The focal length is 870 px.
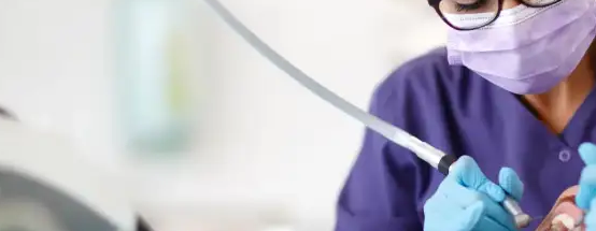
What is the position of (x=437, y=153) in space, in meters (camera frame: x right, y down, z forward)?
(0.16, 0.04, 1.00)

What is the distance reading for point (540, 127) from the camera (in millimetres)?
1101

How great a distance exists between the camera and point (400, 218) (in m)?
1.19

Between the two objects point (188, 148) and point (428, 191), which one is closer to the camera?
point (428, 191)

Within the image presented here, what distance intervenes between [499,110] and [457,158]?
0.40 feet

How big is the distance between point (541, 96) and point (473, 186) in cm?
28

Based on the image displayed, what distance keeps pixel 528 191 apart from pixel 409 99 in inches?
8.4

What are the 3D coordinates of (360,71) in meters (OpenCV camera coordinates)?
(0.12, -0.08, 1.65)

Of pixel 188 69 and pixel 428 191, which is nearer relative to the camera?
pixel 428 191

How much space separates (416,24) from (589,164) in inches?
33.4

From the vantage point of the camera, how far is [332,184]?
1.68 meters

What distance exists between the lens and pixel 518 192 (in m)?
0.93

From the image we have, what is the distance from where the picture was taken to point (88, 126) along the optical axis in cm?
168

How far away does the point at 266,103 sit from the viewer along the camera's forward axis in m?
1.67

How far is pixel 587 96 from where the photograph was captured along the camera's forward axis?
1.10 m

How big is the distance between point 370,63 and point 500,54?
64 centimetres

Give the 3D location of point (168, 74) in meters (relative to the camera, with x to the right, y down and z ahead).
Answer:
(-0.24, -0.08, 1.66)

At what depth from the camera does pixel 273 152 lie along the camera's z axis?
1676 millimetres

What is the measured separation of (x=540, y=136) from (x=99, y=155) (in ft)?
2.99

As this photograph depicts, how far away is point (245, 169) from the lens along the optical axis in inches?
66.2

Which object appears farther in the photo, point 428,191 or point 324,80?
point 324,80
